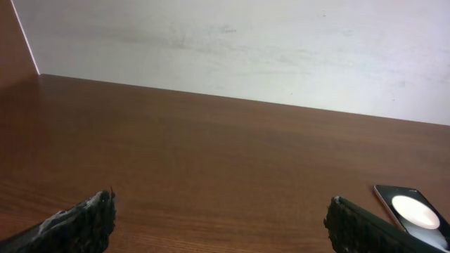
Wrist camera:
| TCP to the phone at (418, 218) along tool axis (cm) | 15.6 |
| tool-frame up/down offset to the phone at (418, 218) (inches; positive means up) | -7.1 |
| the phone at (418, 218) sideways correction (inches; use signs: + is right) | 10.5 |
